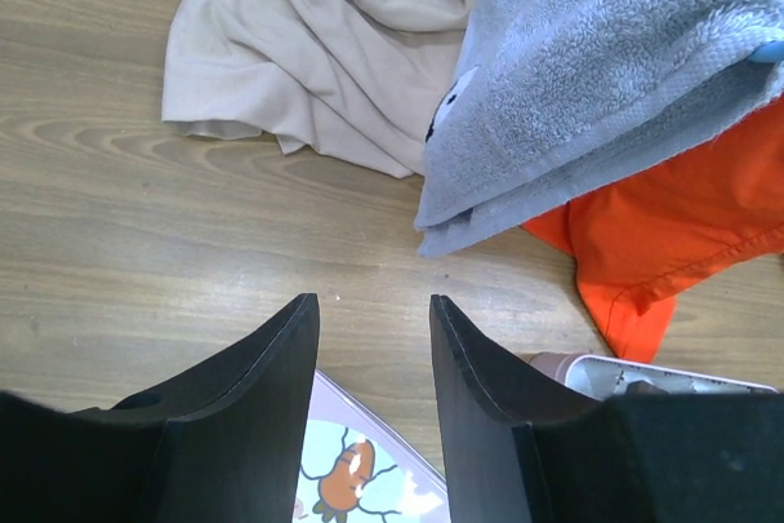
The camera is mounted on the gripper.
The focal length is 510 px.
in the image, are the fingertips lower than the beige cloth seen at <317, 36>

Yes.

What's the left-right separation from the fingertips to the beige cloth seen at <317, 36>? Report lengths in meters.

0.050 metres left.

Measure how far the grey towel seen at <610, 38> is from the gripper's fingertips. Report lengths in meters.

0.094 metres.

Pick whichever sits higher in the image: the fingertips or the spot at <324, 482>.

The fingertips.

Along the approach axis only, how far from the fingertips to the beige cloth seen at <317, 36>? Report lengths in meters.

0.273 metres.

